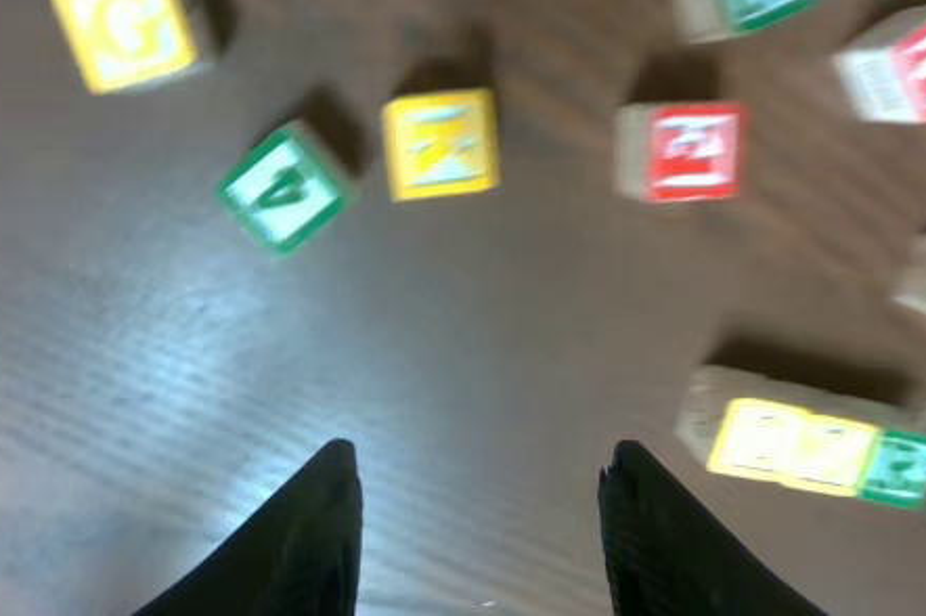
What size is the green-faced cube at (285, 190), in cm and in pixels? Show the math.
Physical size ≈ 3.3 cm
Edges: (245, 225), (328, 154)
Size in the image = sqrt((328 - 245)^2 + (225 - 154)^2) = 109 px
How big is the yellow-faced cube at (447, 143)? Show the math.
Physical size ≈ 3.2 cm
Edges: (388, 150), (495, 139)
Size in the image = sqrt((495 - 388)^2 + (150 - 139)^2) = 108 px
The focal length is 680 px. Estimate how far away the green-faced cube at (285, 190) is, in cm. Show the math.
Depth = focal length * physical size / size in the image = 680 * 3.3 / 109 = 20.6 cm
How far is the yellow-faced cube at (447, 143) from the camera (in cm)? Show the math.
Depth = focal length * physical size / size in the image = 680 * 3.2 / 108 = 20.1 cm
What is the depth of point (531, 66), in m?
0.235
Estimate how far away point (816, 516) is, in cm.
29.3
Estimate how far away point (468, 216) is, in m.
0.244
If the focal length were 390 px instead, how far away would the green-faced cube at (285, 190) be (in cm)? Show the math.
Depth = focal length * physical size / size in the image = 390 * 3.3 / 109 = 11.8 cm
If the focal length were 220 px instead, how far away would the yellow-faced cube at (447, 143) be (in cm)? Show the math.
Depth = focal length * physical size / size in the image = 220 * 3.2 / 108 = 6.5 cm
